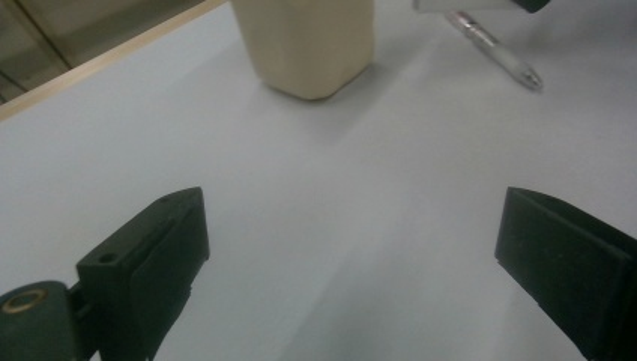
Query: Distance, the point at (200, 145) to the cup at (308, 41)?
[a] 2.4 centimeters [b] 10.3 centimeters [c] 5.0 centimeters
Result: [b]
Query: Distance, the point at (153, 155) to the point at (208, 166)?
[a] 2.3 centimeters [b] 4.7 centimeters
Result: [b]
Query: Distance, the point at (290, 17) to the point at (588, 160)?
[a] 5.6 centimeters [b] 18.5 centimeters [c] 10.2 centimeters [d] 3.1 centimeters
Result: [b]
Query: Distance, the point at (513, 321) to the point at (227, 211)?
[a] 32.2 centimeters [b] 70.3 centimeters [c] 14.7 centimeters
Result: [c]
